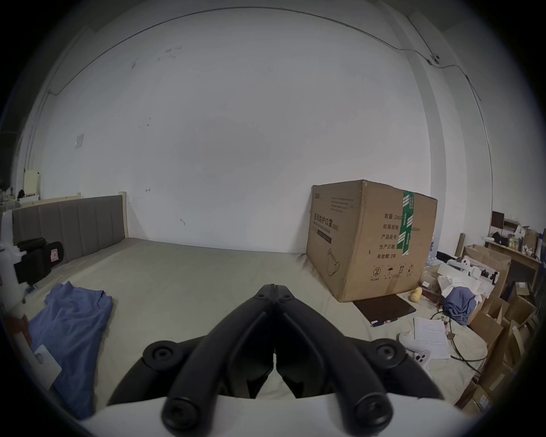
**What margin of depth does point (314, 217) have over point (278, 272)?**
~219 millimetres

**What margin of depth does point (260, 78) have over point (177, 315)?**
~536 millimetres

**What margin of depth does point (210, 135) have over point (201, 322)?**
~587 millimetres

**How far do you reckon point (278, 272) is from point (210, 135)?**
~1000 millimetres

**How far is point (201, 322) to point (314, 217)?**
~874 millimetres

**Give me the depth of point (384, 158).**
~1101 millimetres

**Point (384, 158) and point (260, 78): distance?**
~1195 millimetres

